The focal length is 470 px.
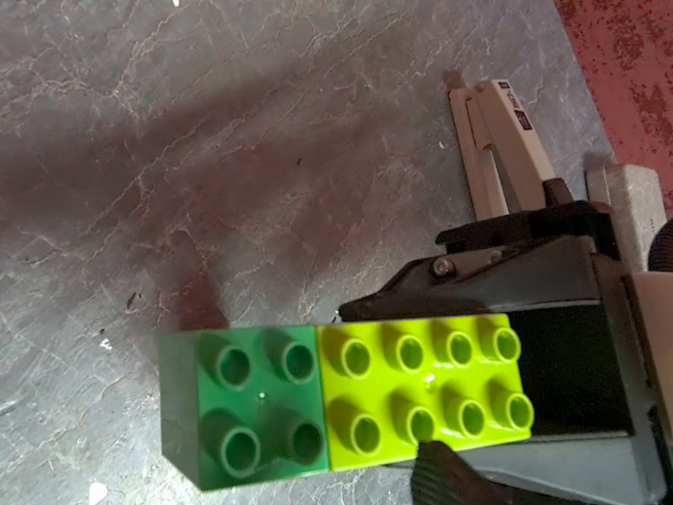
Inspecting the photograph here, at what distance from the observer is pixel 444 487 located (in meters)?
0.098

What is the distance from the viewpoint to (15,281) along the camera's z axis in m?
0.180

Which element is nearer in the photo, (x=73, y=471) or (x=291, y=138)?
(x=73, y=471)

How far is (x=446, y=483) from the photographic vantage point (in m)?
0.097

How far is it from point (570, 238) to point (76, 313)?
0.634 ft

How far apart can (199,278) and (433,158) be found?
22.3 cm

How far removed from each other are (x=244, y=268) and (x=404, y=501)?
0.571ft

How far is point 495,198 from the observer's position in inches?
16.52

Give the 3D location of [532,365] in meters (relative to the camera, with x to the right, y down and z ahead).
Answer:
(0.063, 0.035, 0.195)

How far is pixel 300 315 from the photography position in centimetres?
28.9

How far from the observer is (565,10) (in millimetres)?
609

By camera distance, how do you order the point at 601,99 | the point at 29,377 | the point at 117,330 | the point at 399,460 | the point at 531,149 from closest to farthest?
the point at 399,460
the point at 29,377
the point at 117,330
the point at 531,149
the point at 601,99

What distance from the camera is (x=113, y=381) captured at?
0.681ft

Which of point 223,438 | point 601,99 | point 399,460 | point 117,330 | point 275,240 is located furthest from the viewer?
point 601,99

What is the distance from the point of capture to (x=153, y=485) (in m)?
0.218

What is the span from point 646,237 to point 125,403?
49.9cm

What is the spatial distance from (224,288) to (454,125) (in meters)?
0.251

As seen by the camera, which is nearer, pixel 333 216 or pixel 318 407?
pixel 318 407

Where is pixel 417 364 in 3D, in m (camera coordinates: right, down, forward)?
(0.018, 0.026, 0.133)

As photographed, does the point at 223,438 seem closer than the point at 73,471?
Yes

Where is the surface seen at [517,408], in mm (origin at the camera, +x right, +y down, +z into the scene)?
(46, 39, 154)

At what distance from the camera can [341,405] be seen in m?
0.121

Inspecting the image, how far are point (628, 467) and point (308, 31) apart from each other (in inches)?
10.37
